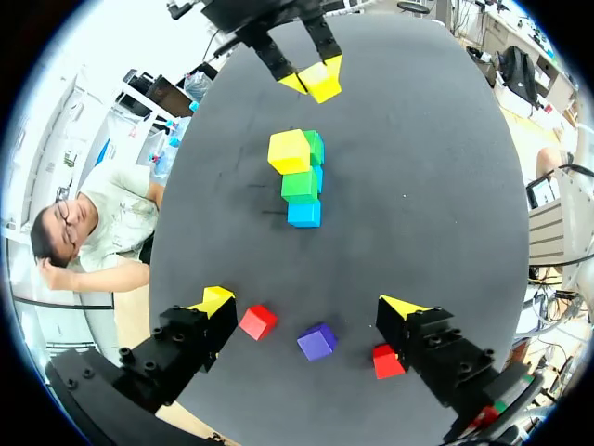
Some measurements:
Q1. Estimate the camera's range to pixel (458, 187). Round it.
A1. 18cm

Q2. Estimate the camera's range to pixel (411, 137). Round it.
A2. 21cm

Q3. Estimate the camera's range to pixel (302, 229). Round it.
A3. 24cm

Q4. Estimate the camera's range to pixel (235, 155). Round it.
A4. 30cm

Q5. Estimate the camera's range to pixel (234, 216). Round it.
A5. 27cm

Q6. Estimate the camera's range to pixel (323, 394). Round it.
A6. 19cm

